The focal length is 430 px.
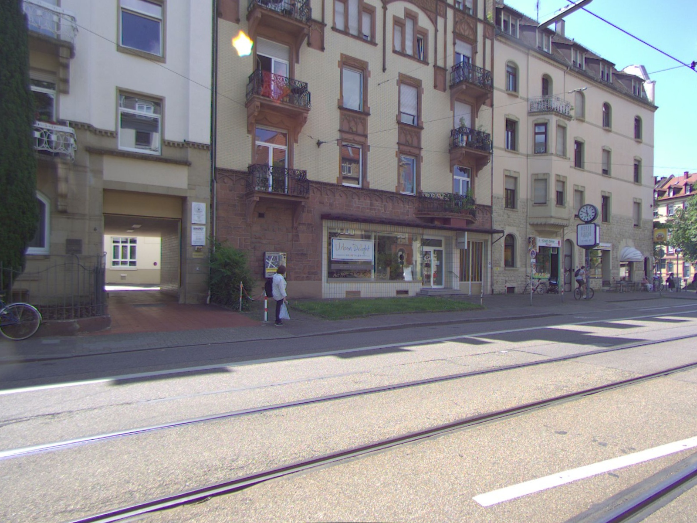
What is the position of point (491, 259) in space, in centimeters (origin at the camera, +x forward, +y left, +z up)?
(2574, -862, 9)

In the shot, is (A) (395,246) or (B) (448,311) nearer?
(B) (448,311)

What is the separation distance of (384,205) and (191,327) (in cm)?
1299

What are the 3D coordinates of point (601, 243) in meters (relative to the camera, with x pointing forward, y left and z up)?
(32.62, -19.39, 1.29)

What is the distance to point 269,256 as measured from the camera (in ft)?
58.0

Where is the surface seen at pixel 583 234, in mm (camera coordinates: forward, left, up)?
(23528, -12951, 1421)

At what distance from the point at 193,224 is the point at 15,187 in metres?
7.16

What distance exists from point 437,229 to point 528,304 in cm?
654

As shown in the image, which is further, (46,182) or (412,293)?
(412,293)

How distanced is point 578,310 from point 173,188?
16590 mm

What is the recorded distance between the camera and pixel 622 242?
3461cm

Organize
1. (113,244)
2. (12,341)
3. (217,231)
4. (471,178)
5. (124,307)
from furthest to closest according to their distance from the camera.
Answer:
(113,244), (471,178), (217,231), (124,307), (12,341)

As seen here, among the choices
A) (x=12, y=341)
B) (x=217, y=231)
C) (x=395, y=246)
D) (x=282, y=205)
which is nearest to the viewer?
(x=12, y=341)

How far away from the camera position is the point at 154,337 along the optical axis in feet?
29.8

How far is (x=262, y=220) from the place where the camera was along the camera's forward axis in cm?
1788

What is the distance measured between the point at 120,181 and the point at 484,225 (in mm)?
18988

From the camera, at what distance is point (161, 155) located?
15.4 meters

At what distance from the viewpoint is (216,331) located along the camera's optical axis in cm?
993

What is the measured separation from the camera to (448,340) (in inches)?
362

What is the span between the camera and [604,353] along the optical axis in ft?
25.2

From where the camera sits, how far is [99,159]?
47.6ft

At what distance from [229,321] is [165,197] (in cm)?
763

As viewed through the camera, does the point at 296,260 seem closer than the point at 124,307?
No
